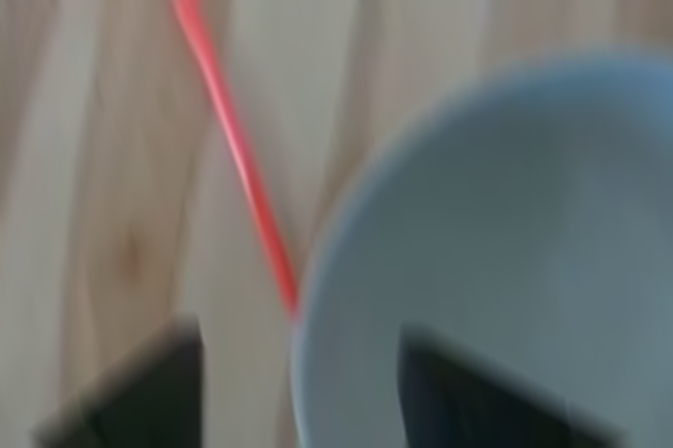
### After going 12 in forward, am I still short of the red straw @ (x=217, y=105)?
No.

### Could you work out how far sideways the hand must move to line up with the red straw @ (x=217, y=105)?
Roughly 0.9 in left for the red straw @ (x=217, y=105).

